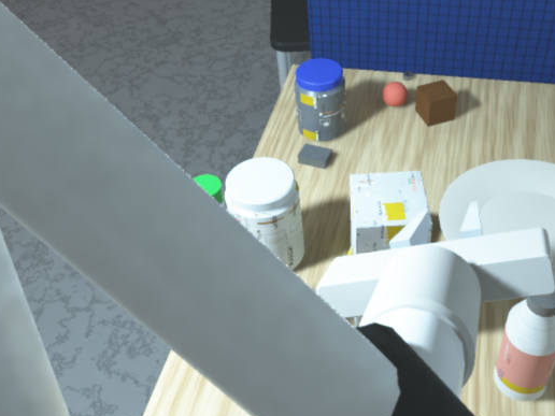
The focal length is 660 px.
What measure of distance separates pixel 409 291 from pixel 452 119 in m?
0.730

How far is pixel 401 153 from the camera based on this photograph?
956mm

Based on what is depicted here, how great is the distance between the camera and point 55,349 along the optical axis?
5.668ft

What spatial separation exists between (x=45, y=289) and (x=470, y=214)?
161.9 centimetres

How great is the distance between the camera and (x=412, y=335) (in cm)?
29.0

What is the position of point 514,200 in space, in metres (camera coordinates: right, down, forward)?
(0.317, -0.010, 0.862)

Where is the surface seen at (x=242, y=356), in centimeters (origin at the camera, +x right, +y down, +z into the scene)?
(-1.1, 4.9, 22.1)

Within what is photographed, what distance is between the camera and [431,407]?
9.29 inches

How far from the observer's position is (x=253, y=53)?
266.9 centimetres

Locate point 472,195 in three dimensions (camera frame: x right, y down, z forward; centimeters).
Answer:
(26.1, -1.7, 86.7)

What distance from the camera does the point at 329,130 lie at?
97.1 cm

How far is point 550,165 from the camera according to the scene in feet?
2.901

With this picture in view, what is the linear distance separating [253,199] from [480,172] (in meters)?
0.347

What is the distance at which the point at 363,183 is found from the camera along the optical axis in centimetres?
63.8

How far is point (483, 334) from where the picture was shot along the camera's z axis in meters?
0.725
